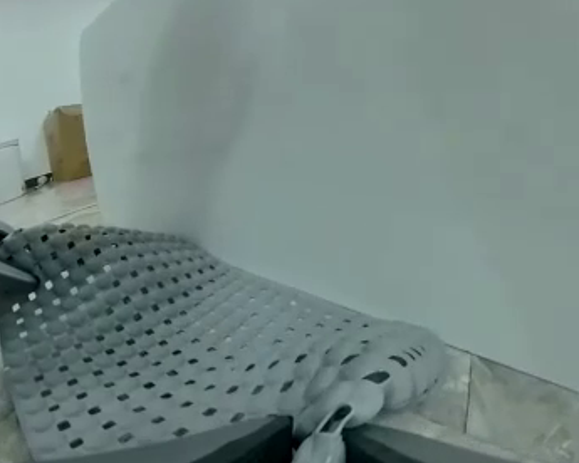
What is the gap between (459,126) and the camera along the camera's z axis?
23.6 centimetres

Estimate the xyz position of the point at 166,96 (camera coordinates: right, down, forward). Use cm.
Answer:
(-22.9, -26.3, 45.7)

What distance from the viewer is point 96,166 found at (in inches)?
26.47

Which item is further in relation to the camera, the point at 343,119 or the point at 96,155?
the point at 96,155

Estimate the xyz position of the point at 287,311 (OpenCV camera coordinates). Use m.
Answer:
(-0.002, 0.082, 0.255)

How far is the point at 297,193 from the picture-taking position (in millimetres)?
354

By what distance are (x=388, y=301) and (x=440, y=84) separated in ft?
0.865

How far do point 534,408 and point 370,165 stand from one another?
35.1cm

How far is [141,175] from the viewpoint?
0.552 meters

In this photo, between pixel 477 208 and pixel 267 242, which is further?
pixel 267 242

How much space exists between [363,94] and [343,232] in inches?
6.61

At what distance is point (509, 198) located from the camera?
21.8cm

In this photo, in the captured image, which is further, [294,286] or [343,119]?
[294,286]

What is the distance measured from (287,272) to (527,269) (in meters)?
0.321

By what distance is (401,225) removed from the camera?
0.942 ft

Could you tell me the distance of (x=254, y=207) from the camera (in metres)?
0.399

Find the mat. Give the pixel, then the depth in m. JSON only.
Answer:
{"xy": [136, 321], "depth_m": 0.294}

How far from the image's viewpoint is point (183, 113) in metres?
0.442
